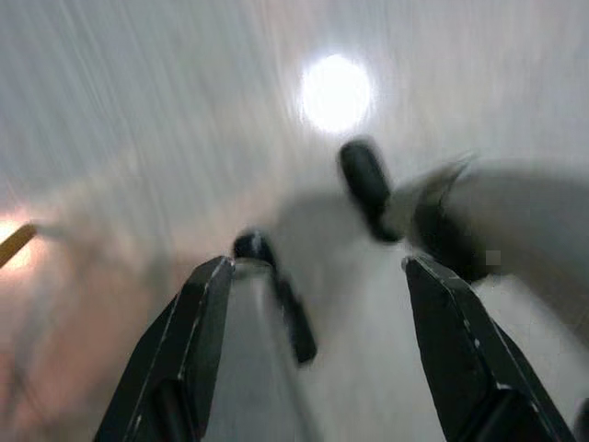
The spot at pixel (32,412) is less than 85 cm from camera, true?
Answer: yes
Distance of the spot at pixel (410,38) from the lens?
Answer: Approximately 61.9 cm.
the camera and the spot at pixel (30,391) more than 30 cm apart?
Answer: yes
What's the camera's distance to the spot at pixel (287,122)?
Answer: Approximately 60.8 cm.
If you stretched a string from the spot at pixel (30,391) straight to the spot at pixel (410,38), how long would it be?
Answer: About 85.8 cm, straight-line.
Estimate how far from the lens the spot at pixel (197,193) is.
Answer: I'd say 60.4 cm.
